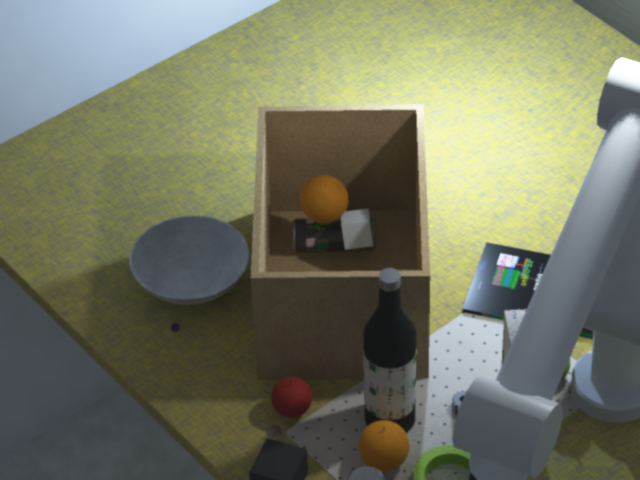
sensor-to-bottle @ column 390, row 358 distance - 10.2 ft
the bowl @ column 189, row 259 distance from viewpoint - 11.5 ft
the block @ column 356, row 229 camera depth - 11.2 ft
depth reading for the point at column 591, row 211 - 9.2 ft
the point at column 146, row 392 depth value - 10.9 ft
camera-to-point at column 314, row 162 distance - 11.5 ft
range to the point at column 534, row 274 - 11.3 ft
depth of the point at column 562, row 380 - 10.8 ft
